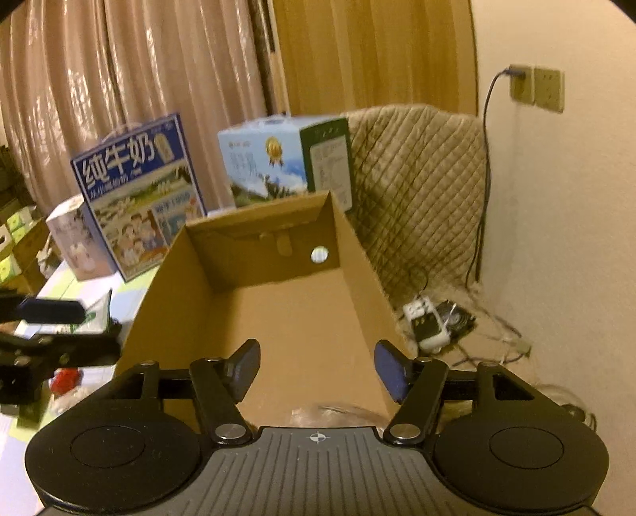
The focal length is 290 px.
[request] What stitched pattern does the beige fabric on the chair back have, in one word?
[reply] Quilted
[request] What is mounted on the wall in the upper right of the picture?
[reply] It is a pair of electrical outlets, with a dark cord plugged into one of them.
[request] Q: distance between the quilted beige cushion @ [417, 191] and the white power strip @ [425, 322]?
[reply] 0.318 m
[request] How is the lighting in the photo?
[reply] The room has warm, somewhat dim indoor lighting with a yellowish tint.
